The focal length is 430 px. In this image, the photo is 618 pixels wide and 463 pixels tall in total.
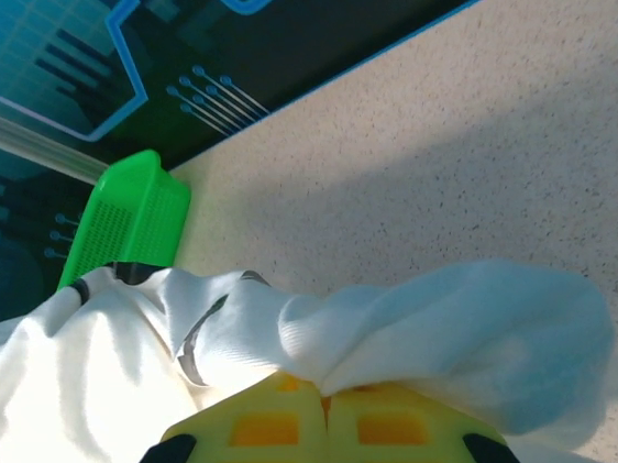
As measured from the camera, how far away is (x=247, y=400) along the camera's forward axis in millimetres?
74

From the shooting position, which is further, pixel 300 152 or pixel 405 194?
pixel 300 152

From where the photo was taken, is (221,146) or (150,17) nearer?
(150,17)

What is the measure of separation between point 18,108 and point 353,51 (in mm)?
617

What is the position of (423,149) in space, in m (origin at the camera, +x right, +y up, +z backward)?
(0.128, 0.092, -0.475)

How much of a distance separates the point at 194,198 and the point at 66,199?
0.999 feet

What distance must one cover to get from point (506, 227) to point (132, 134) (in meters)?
0.710

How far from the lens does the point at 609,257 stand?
0.320 meters

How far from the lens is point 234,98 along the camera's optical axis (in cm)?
71.7

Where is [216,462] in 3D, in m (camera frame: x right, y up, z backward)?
(-0.012, -0.031, -0.058)

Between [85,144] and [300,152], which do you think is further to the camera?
[85,144]

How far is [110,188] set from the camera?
35.19 inches

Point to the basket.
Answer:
(128,228)

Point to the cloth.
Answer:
(430, 332)

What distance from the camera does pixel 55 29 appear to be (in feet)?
2.010

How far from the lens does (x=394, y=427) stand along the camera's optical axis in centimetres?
7.1

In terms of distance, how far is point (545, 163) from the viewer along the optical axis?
1.234 ft

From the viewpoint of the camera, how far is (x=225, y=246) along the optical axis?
26.50 inches

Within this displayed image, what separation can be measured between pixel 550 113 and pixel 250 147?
1.531ft
